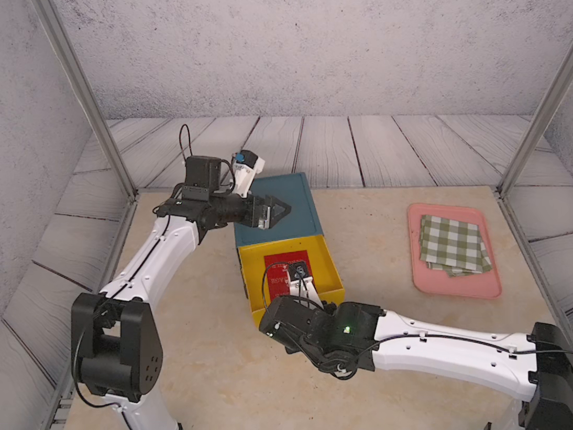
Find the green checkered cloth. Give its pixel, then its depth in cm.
(453, 247), 107.5 cm
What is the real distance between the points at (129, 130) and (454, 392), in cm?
104.7
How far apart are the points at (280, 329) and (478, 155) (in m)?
0.917
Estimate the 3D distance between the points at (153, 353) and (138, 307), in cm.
7.1
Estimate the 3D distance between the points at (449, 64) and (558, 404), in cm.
81.2
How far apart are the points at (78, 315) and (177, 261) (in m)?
0.152
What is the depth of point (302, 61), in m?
0.961
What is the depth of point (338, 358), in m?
0.502
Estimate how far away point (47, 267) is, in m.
0.861
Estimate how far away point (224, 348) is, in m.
0.913
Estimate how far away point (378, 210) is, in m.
1.189
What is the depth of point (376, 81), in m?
1.007
